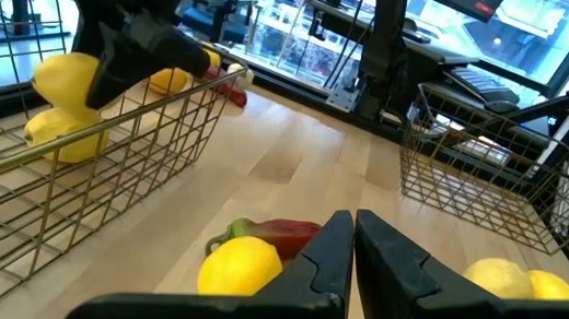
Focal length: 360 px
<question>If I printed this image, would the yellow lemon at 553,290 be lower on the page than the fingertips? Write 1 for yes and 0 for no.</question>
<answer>1.</answer>
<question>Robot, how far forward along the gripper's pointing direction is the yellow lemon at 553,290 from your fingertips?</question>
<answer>7.7 inches.</answer>
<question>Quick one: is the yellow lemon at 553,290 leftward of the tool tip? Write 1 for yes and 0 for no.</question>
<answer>0</answer>
